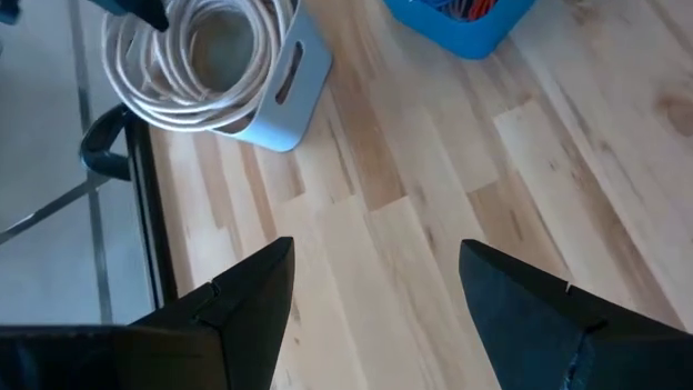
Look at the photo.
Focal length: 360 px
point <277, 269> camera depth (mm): 85
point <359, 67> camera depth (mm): 363
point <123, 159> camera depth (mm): 474
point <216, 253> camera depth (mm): 389
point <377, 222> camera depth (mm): 325
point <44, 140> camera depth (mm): 2188
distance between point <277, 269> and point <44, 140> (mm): 2807
